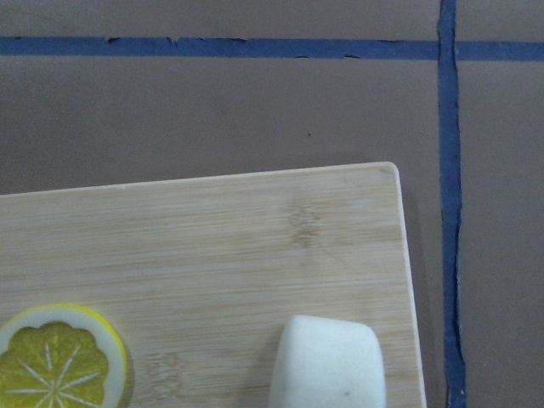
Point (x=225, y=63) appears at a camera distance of 7.6 inches.
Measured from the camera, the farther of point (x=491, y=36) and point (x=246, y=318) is point (x=491, y=36).
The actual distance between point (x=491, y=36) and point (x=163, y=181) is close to 6.8 inches.
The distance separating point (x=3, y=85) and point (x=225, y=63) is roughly 4.3 inches.
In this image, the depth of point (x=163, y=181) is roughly 6.8 inches.
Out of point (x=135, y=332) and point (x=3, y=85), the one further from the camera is point (x=3, y=85).
